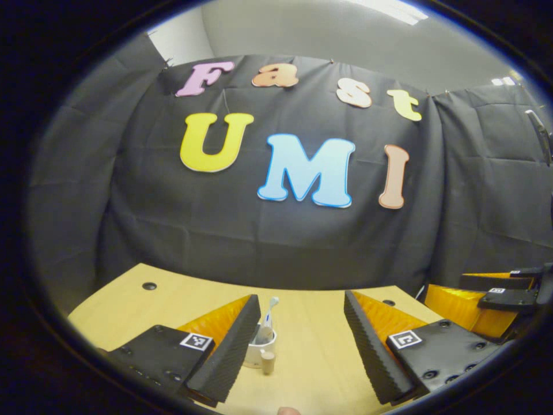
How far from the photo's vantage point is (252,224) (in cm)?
78.6

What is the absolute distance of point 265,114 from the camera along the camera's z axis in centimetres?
78.7

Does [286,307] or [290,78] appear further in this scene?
[290,78]

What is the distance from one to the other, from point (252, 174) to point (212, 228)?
0.321 meters

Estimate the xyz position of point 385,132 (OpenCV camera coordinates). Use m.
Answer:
(0.556, -0.461, 0.770)

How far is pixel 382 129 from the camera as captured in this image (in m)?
0.769

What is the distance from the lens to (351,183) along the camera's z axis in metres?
0.770

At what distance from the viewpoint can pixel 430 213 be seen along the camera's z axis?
746 millimetres

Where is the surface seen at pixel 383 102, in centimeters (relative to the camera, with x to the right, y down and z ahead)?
(59.1, -71.1, 76.9)

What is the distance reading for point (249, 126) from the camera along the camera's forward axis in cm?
78.0

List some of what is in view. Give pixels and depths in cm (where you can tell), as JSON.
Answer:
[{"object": "toothbrush", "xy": [270, 312]}, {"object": "cup", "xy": [260, 351]}, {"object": "counter", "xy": [307, 339], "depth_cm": 37.7}]

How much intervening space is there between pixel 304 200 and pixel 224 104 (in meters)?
0.694

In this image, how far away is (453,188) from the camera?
0.653m

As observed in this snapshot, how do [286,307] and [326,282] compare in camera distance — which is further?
[326,282]

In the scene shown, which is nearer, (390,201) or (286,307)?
(286,307)

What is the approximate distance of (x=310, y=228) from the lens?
78.2 centimetres

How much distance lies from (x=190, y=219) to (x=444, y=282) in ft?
4.420

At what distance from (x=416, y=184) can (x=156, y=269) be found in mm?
1378
